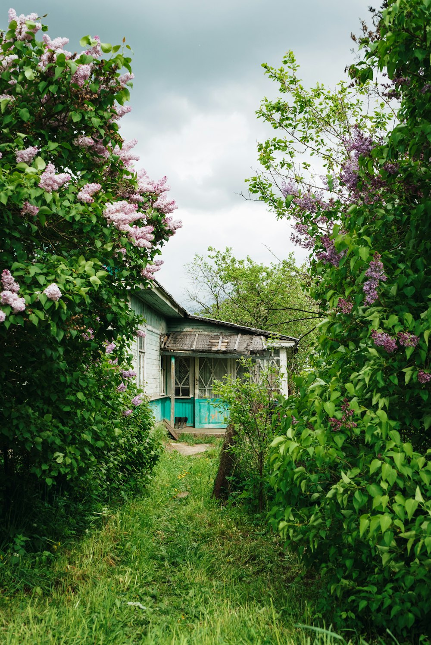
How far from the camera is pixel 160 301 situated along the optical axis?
1240cm

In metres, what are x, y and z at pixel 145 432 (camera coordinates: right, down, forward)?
(-0.96, 1.52, 6.43)

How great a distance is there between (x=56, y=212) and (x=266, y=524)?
4.11 metres

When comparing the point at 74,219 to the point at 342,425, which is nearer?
the point at 342,425

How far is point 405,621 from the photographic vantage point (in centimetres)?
260

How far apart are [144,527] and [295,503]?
8.30 ft

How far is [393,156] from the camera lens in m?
3.02

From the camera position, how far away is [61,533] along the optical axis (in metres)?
4.34

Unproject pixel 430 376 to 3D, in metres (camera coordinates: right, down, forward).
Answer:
(1.15, 0.29, 2.48)

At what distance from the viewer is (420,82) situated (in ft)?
9.01

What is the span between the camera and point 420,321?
8.32ft

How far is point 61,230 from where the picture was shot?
3.73 metres

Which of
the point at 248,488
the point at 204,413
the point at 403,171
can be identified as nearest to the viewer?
the point at 403,171

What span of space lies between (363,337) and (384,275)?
386 millimetres

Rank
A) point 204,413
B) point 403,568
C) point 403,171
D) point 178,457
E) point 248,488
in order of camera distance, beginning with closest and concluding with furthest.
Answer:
point 403,568 → point 403,171 → point 248,488 → point 178,457 → point 204,413

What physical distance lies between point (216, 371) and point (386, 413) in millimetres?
13642

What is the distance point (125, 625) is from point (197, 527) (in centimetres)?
214

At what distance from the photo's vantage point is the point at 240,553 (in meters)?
4.57

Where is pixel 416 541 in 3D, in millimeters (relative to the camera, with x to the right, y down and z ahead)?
(1111, 1215, 2578)

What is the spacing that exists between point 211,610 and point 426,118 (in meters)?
3.66

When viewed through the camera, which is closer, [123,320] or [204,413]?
[123,320]

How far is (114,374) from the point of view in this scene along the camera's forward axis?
4.69 metres

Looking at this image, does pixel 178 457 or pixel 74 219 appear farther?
pixel 178 457
